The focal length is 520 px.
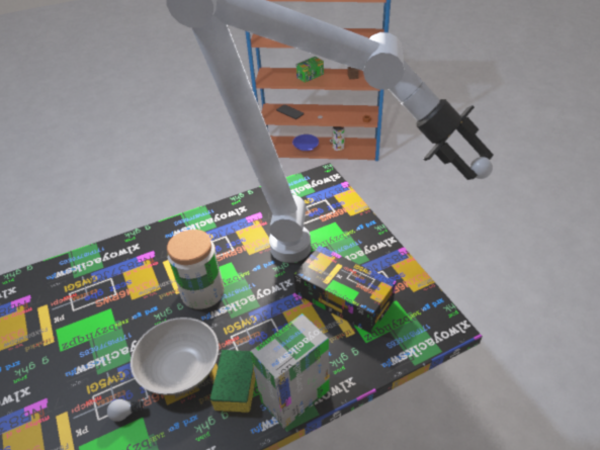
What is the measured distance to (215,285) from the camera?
988 millimetres

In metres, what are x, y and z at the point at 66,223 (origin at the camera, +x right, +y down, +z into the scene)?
(-1.126, -0.004, 2.554)

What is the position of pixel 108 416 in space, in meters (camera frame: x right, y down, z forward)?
(-0.308, 0.308, 0.847)

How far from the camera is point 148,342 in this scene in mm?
931

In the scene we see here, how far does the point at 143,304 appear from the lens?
1.031m

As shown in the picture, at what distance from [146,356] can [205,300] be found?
146 mm

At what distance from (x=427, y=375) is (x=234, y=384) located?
3.980 feet

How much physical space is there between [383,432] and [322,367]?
1080mm

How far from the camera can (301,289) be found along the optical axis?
100.6 centimetres

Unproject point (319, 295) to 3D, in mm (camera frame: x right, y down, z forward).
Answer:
(37, 134, 980)

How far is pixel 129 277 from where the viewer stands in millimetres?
1083

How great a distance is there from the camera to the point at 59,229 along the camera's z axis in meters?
2.531

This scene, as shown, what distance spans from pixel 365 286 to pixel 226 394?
12.25 inches

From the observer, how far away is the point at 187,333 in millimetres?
954

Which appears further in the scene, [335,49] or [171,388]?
[171,388]

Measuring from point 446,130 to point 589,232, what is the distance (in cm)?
185.4

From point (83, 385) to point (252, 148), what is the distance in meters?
0.506

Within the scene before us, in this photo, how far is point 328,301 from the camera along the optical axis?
38.34 inches

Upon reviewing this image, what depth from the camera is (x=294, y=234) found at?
1.034m
